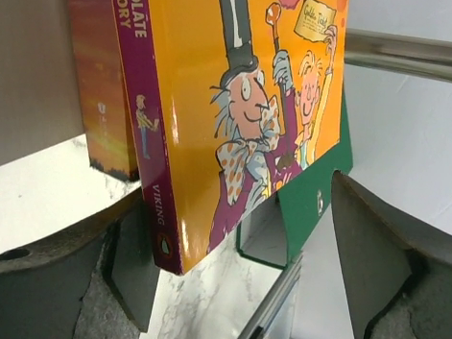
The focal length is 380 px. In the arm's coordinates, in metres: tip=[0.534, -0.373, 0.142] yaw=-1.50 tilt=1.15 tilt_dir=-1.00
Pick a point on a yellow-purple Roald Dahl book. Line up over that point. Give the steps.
Yellow-purple Roald Dahl book: at (231, 49)
Where the gripper would land: (250, 183)
Offset right in the picture ≈ -0.007 m
Offset up in the picture ≈ 0.054 m
Picture right, in the arm's axes = (cos(yaw), sin(yaw)) = (cos(-1.50), sin(-1.50)) = (0.071, -0.997)
Picture up, in the arm's axes = (-sin(yaw), cos(yaw)) = (0.997, 0.071)
Move = offset right · picture right + offset up · picture up = -0.007 · (0.071, -0.997) + 0.054 · (0.997, 0.071) = (0.053, 0.011) m
New position = tip + move = (0.534, -0.373) + (0.053, 0.011) = (0.587, -0.362) m
Distance to move = √(0.053² + 0.011²) = 0.054 m
Lined up already (within 0.02 m)? 0.054 ≥ 0.02, so no
